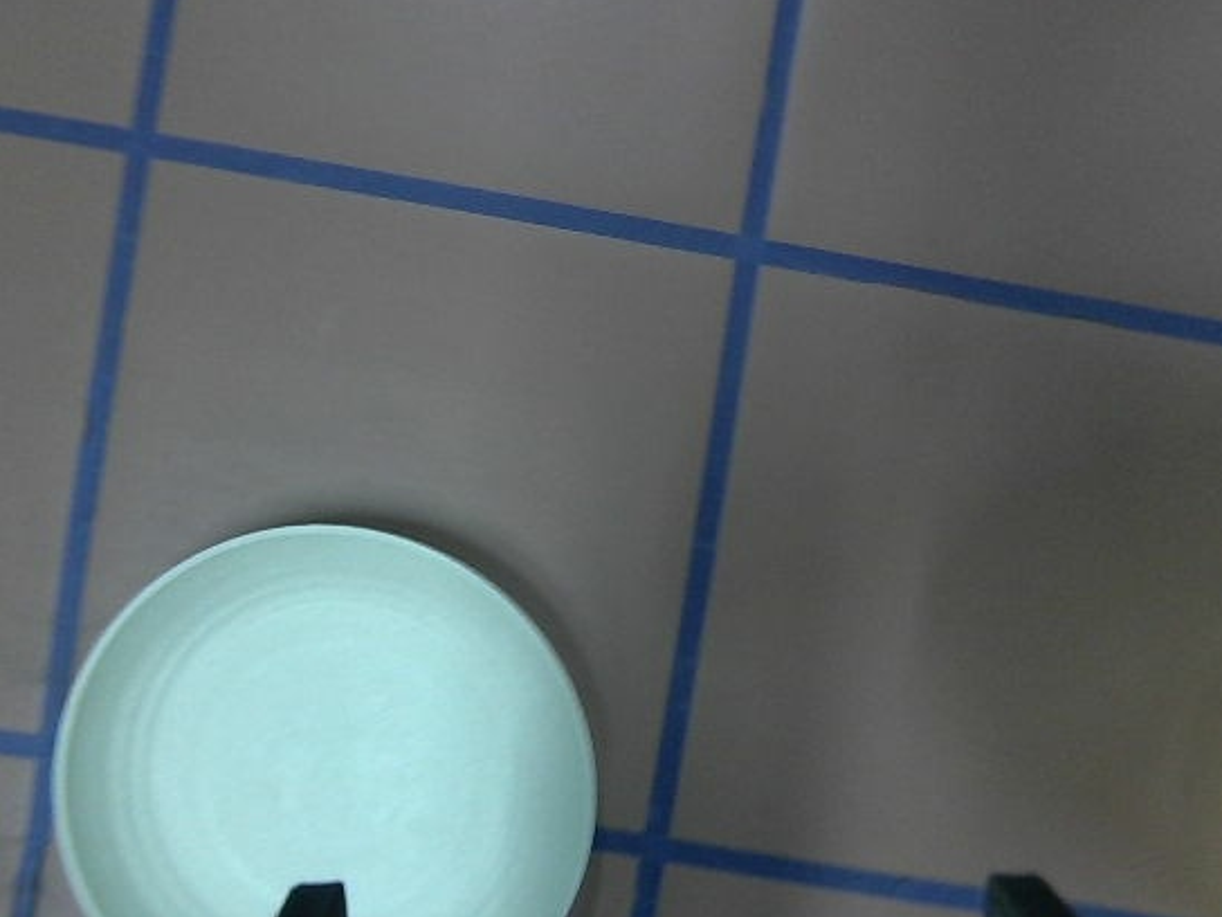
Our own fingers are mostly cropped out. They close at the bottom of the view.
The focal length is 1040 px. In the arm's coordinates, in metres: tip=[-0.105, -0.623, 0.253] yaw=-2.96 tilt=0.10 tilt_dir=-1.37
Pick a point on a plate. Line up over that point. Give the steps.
Plate: at (320, 704)
Spot straight below the gripper: (613, 672)
Offset right in the image ~ -0.115 m
Offset up in the image ~ -0.010 m
Image right, in the arm's axes = (cos(yaw), sin(yaw)) = (cos(-2.96), sin(-2.96)) = (-0.984, -0.181)
Image up, in the arm's axes = (-sin(yaw), cos(yaw)) = (0.181, -0.984)
Move = offset right * image right + offset up * image up = -0.115 * (-0.984, -0.181) + (-0.010) * (0.181, -0.984) = (0.111, 0.031) m
New position = tip + move = (-0.105, -0.623) + (0.111, 0.031) = (0.006, -0.592) m
Length of the move = sqrt(0.111**2 + 0.031**2) = 0.115 m
Lined up before moving (within 0.02 m)? 0.115 >= 0.02, so no
